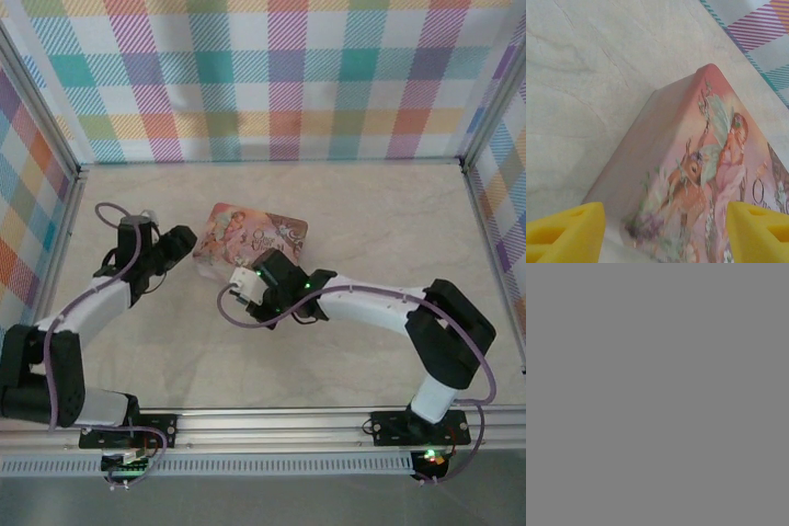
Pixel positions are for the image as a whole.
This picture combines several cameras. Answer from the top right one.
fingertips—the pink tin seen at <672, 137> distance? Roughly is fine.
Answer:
It measures 7 cm.
